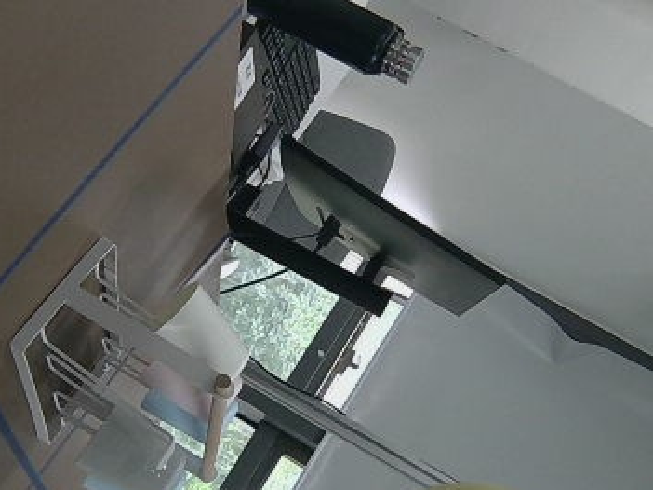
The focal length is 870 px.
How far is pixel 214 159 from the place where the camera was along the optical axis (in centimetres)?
95.5

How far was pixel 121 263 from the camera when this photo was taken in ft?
2.801

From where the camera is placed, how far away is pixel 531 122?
2493 mm

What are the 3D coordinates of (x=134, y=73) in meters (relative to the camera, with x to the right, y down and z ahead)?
(-0.147, -0.131, 0.668)

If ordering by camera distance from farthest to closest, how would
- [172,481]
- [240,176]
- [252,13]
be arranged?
[240,176]
[252,13]
[172,481]

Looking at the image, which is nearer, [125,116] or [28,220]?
[28,220]

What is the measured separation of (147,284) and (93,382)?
23.0 centimetres

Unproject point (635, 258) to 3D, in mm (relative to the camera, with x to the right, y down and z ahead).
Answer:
(942, 42, 2701)

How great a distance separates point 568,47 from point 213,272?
60.38 inches

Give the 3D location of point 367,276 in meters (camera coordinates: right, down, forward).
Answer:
(0.060, 0.047, 1.282)

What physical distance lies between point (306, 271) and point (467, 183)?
1.647 meters

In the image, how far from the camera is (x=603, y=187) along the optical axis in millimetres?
2541

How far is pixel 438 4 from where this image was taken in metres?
2.391

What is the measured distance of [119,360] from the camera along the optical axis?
0.924 metres

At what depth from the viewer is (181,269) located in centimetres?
105.2

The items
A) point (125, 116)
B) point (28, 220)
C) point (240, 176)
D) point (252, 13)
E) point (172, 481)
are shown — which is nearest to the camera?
point (28, 220)

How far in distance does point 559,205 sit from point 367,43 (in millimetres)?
1759

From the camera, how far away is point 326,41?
109.3 centimetres

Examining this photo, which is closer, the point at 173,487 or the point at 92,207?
the point at 92,207

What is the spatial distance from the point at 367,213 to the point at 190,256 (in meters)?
0.225

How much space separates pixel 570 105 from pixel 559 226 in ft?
1.695

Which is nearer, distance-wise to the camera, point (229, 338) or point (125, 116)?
point (125, 116)

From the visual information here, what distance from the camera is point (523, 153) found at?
2.603m
